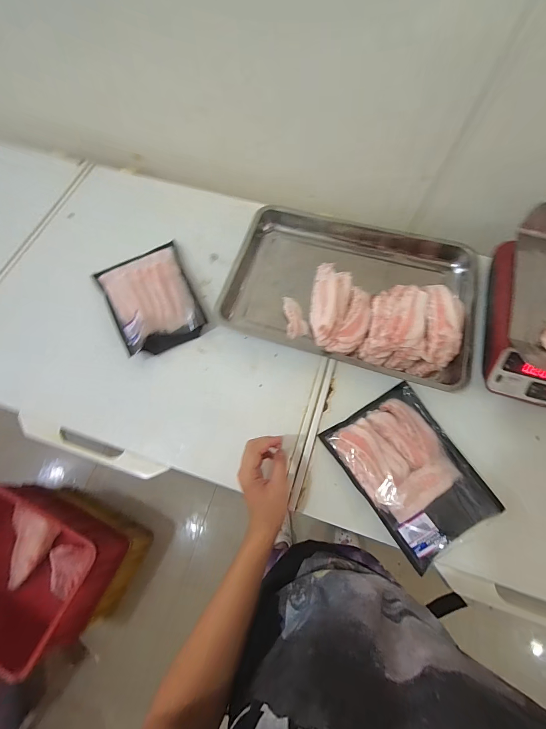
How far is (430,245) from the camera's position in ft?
2.591

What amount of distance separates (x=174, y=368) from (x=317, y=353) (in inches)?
11.09

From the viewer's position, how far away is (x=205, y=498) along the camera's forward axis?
1437mm

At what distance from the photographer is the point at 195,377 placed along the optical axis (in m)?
0.603

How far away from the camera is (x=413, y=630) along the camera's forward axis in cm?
33.1

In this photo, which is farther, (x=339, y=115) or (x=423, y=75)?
(x=339, y=115)

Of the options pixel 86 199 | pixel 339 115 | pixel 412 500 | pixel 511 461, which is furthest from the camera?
pixel 86 199

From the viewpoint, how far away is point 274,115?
695 millimetres

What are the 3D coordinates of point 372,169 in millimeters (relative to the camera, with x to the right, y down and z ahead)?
(227, -445, 715)

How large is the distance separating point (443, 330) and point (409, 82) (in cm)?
48.4

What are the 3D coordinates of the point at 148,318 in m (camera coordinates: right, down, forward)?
(-0.251, -0.093, 0.631)

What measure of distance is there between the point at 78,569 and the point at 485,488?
4.218 ft

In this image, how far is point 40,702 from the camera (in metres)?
1.097

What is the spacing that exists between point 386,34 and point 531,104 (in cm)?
30.5

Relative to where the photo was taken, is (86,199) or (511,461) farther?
(86,199)

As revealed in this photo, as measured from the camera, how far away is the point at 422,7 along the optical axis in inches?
20.83

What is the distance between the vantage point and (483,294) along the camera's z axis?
2.185 feet

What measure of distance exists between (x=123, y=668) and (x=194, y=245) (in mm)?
1643

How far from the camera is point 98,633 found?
1235 mm

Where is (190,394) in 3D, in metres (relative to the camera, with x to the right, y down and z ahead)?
(-0.157, 0.056, 0.590)

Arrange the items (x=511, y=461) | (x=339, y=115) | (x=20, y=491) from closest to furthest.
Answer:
(x=511, y=461), (x=339, y=115), (x=20, y=491)

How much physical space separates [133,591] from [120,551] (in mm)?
333
